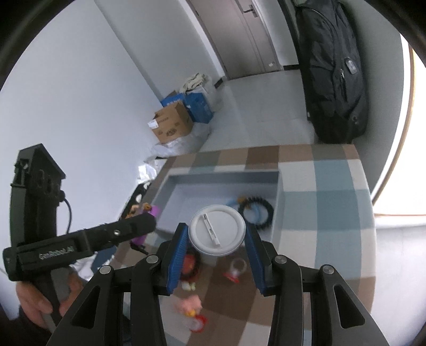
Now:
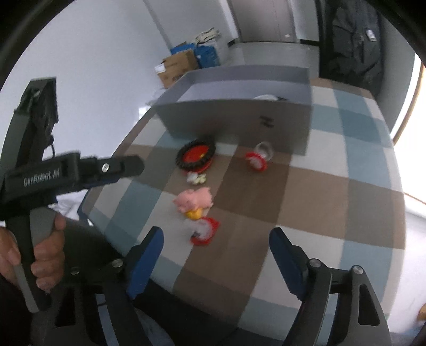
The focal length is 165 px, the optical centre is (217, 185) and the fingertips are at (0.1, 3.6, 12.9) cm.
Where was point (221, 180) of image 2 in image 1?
[207, 288]
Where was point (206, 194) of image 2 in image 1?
[196, 301]
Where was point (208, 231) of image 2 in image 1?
[200, 325]
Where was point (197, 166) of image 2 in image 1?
[188, 275]
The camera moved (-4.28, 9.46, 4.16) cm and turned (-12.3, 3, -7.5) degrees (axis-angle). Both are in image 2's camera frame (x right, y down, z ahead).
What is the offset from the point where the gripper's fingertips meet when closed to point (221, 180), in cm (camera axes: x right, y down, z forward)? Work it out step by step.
Same point in image 1: (207, 288)
Lens distortion: too large to triangulate
Estimated depth ≈ 16.8 cm
Right of the camera = (x - centre x) × depth / focal length = (221 - 217) × 16.8 / 165 = 0.4 cm
Down from the camera = (y - centre y) × depth / focal length = (180 - 185) × 16.8 / 165 = -0.5 cm
From the fingertips = (right, down, depth) - fingertips = (0.4, -0.5, 16.8) - (0.1, 3.6, 12.9) = (0.3, -4.1, 3.9) cm
Between the fingers? no
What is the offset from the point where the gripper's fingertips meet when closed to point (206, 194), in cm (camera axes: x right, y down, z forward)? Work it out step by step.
Same point in image 1: (196, 301)
Lens distortion: too large to triangulate
Estimated depth ≈ 15.3 cm
Right of the camera = (x - centre x) × depth / focal length = (206 - 217) × 15.3 / 165 = -1.0 cm
Down from the camera = (y - centre y) × depth / focal length = (194 - 185) × 15.3 / 165 = 0.8 cm
From the fingertips = (right, down, depth) - fingertips = (-1.0, 0.8, 15.3) - (0.1, 3.6, 12.9) = (-1.1, -2.8, 2.4) cm
Between the fingers? no
